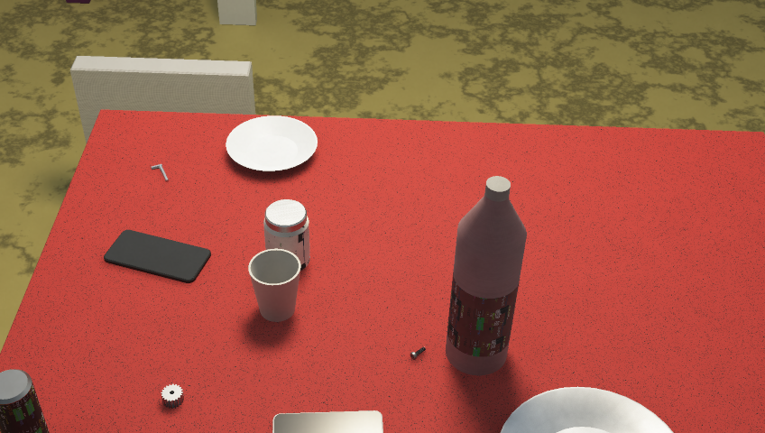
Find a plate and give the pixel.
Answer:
(271,142)

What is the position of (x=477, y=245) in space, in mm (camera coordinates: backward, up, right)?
(-1217, -36, 118)

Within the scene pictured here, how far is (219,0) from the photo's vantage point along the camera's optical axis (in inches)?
143.73

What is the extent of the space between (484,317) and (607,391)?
202 millimetres

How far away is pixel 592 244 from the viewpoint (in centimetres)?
157.7

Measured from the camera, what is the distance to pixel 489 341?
1322mm

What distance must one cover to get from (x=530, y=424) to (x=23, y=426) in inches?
25.14

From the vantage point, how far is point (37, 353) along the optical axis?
1.380 meters

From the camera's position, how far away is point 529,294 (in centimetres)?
148.9

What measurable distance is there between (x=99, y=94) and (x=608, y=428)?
5.738 ft

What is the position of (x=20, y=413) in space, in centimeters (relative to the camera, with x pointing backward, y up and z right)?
(-117.2, -23.5, -43.3)

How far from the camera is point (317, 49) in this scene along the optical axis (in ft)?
11.841

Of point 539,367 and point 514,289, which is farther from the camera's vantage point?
point 539,367

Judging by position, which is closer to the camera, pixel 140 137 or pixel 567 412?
pixel 567 412

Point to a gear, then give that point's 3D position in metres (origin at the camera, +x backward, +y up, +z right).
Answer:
(172, 396), at (-1.309, -0.240, -0.280)

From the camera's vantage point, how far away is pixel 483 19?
3799 millimetres

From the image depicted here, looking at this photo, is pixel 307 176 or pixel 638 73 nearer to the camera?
pixel 307 176

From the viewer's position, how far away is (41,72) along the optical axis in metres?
3.451

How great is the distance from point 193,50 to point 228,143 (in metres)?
1.969
